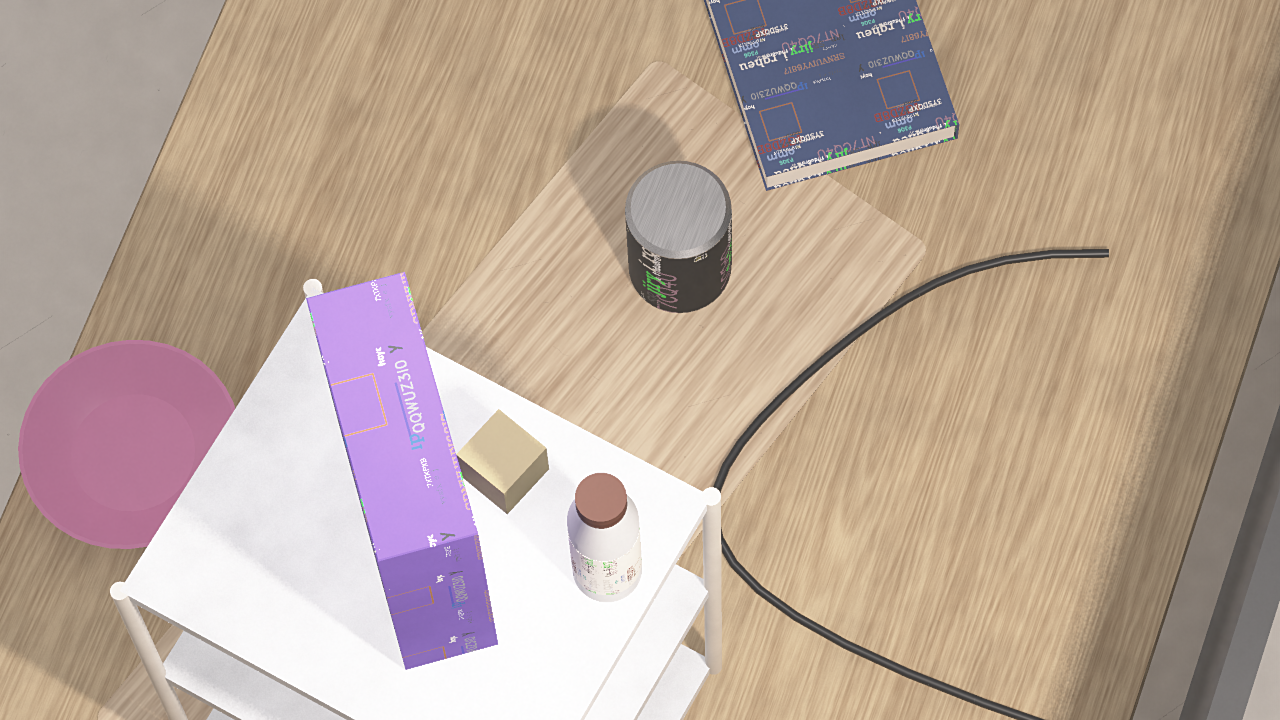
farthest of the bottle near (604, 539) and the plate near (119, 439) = plate
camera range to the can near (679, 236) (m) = 2.80
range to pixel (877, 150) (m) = 2.93
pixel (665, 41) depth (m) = 2.98
